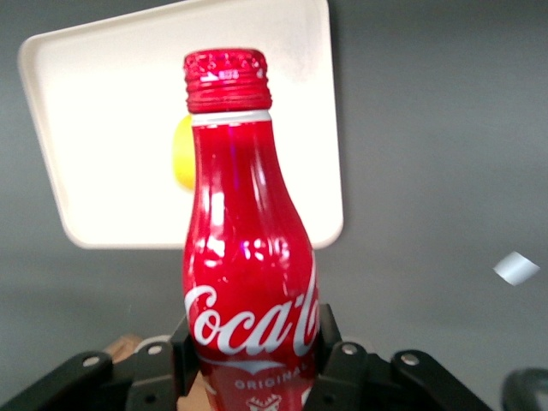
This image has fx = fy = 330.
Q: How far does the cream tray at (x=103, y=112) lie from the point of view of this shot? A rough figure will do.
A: 40 cm
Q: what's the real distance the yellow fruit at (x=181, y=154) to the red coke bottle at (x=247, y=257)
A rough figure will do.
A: 25 cm
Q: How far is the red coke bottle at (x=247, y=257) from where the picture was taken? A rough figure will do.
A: 10 cm
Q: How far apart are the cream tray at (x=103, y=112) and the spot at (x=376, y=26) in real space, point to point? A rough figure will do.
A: 33 cm
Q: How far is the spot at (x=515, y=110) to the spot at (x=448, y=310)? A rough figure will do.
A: 21 cm
